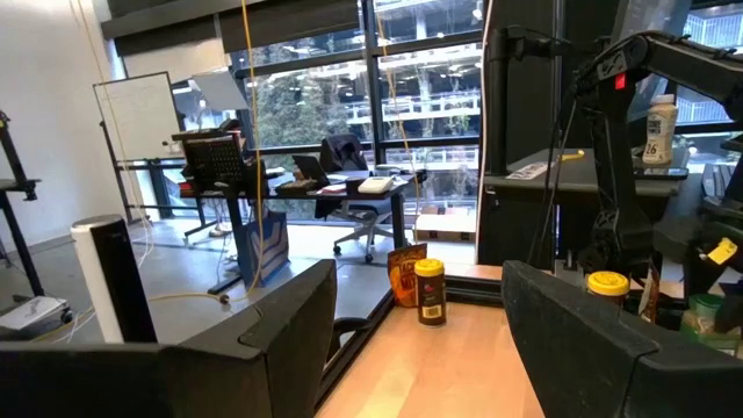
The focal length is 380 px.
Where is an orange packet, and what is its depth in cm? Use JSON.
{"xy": [403, 257], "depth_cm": 68.6}
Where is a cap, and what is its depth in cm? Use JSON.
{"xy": [607, 282], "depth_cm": 51.1}
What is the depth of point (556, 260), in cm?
78.8
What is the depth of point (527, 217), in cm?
106.7
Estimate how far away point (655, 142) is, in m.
1.021
